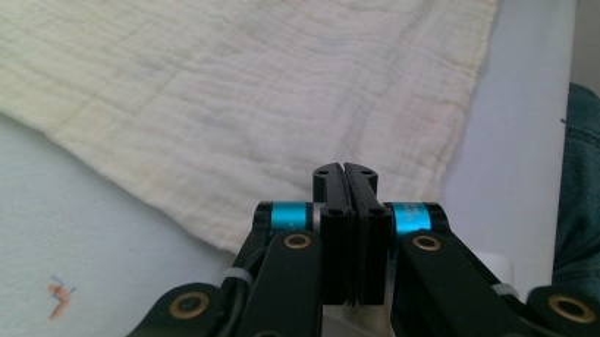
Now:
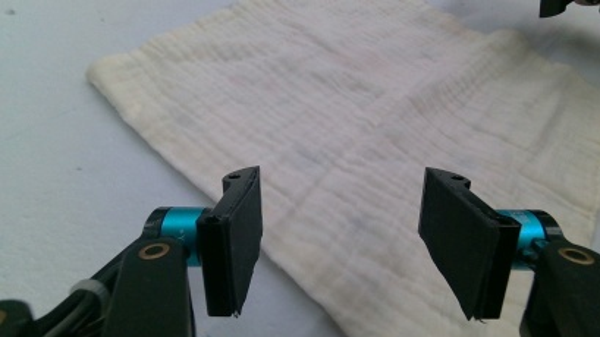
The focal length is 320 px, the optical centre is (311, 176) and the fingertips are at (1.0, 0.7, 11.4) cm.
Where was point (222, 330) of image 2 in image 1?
[71, 266]
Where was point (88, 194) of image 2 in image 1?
out of view
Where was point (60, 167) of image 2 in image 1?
out of view
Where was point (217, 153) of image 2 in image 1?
[33, 76]
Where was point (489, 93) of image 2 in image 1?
out of view
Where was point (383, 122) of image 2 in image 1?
[239, 14]
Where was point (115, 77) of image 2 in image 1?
out of view
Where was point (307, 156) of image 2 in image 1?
[148, 64]
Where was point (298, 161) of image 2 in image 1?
[138, 72]
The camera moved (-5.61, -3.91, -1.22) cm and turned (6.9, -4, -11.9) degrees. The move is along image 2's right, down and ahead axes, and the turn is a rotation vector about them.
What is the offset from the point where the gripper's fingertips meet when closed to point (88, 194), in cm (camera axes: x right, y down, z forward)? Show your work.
In image 1: out of view, so can't triangulate
Depth ~ 14.9 cm
Right of the camera = (x - centre x) * depth / focal length = (88 - 311) * 14.9 / 320 = -10.4 cm
Down from the camera = (y - centre y) * depth / focal length = (194 - 176) * 14.9 / 320 = 0.8 cm
Offset = (right, down, depth) - fingertips = (-10.4, 0.8, 14.9) - (1.0, 0.7, 11.4) = (-11.4, 0.1, 3.5) cm
Is that point where the fingertips would close? no
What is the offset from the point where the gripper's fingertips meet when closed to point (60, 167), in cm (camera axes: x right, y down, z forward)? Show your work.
In image 1: out of view, so can't triangulate
Depth ~ 15.5 cm
Right of the camera = (x - centre x) * depth / focal length = (60 - 311) * 15.5 / 320 = -12.2 cm
Down from the camera = (y - centre y) * depth / focal length = (167 - 176) * 15.5 / 320 = -0.4 cm
Offset = (right, down, depth) - fingertips = (-12.2, -0.4, 15.5) - (1.0, 0.7, 11.4) = (-13.2, -1.1, 4.1) cm
Is that point where the fingertips would close? no
